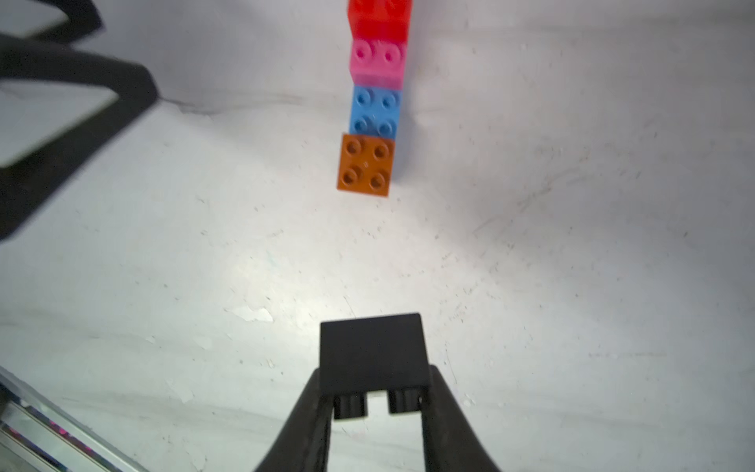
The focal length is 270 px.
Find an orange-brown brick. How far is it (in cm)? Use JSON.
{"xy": [365, 168], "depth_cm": 15.7}
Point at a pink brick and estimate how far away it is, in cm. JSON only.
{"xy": [378, 58], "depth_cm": 15.0}
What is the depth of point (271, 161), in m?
0.20
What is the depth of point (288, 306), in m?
0.21
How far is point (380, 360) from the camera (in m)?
0.08
